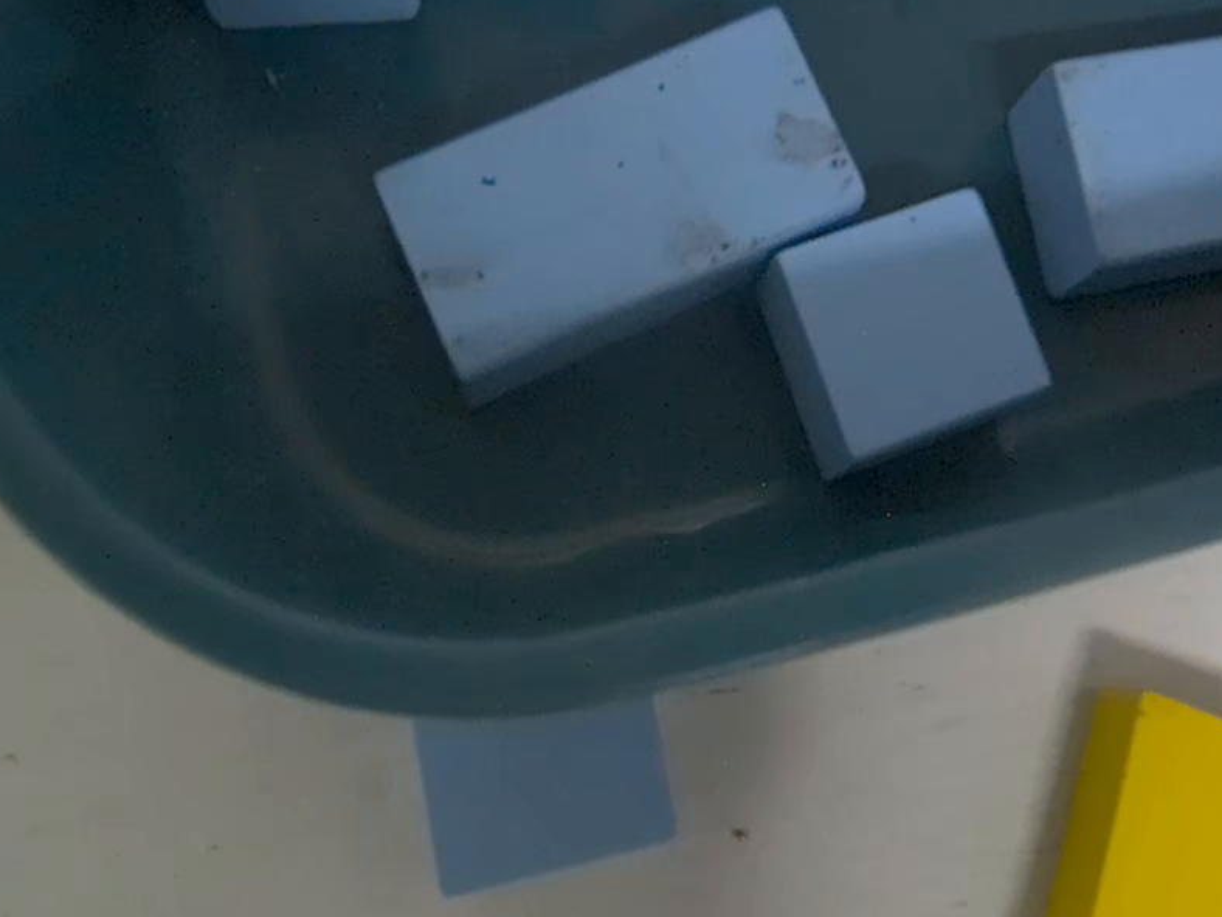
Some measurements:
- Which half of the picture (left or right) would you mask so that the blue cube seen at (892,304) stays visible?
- left
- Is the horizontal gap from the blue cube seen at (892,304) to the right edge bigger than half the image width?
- no
